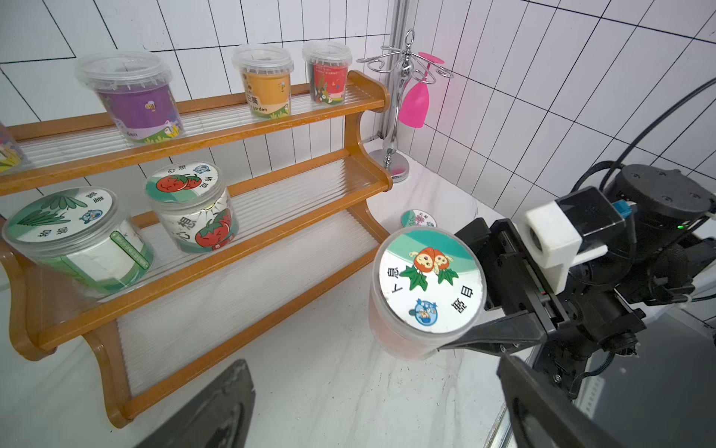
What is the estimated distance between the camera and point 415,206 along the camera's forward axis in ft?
2.280

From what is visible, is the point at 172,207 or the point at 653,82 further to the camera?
the point at 653,82

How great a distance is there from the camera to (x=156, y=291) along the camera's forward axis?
11.68 inches

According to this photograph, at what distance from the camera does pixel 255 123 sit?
0.315 metres

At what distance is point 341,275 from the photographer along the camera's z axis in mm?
506

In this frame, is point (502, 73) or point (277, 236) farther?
point (502, 73)

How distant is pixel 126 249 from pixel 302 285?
26.4 cm

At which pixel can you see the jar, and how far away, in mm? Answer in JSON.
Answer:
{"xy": [430, 283], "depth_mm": 173}

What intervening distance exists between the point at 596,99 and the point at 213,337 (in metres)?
0.853

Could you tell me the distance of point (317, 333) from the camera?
0.434m

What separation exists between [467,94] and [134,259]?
780 mm

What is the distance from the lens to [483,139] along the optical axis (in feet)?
2.379

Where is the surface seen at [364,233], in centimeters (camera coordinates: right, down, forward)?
(-1.3, 1.9, 59.9)

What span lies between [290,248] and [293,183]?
0.487 feet

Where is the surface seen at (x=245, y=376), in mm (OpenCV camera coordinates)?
(-47, 53, 94)

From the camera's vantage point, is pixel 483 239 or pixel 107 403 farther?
pixel 107 403

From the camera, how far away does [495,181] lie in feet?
2.477

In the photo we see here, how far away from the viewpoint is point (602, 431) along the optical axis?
60 mm
